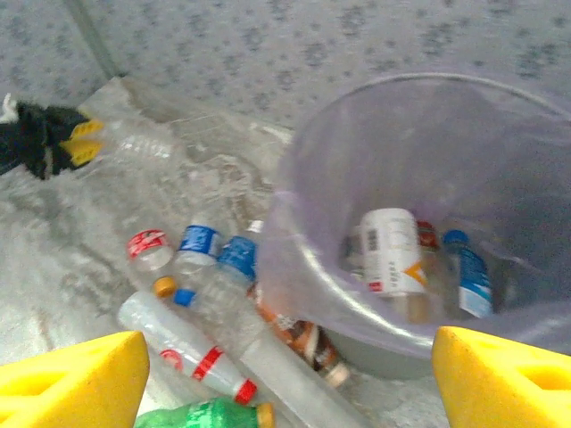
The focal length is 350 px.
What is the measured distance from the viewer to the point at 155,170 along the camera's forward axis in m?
0.660

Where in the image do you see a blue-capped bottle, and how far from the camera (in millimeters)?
(468, 276), 374 millimeters

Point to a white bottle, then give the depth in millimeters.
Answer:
(393, 254), 396 millimeters

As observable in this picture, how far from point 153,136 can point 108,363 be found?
0.703 meters

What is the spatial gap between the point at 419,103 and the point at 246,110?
45.9 centimetres

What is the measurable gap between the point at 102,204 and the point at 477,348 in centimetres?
66.7

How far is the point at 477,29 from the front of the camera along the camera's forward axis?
16.20 inches

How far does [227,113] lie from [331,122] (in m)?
0.463

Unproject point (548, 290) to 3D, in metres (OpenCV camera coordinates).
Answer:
(0.231, 0.067, 0.304)

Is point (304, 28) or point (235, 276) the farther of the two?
point (304, 28)

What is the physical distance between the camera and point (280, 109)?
68.5 centimetres

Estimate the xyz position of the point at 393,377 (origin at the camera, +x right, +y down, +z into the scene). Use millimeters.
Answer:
(132, 201, 425)

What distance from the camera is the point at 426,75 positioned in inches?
13.01

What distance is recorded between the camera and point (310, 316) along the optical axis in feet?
0.754

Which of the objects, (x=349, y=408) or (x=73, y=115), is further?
(x=73, y=115)

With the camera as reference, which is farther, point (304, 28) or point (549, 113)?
point (304, 28)

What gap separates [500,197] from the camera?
1.166ft

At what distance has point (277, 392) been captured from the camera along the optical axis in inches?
15.60

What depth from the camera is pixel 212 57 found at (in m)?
0.666
